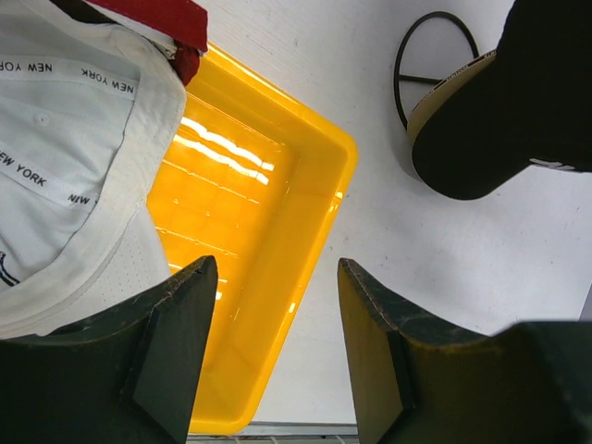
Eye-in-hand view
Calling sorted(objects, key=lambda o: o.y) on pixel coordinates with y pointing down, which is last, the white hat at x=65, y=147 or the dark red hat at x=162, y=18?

The white hat

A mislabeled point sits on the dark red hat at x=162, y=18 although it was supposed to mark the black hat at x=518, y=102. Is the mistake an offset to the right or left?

Left

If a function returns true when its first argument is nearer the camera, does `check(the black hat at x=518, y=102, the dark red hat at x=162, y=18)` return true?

No

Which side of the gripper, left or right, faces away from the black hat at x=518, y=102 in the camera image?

Left

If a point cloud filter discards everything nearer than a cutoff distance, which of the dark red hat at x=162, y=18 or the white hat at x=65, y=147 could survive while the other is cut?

The white hat

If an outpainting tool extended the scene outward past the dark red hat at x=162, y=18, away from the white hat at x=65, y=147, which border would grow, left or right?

Right

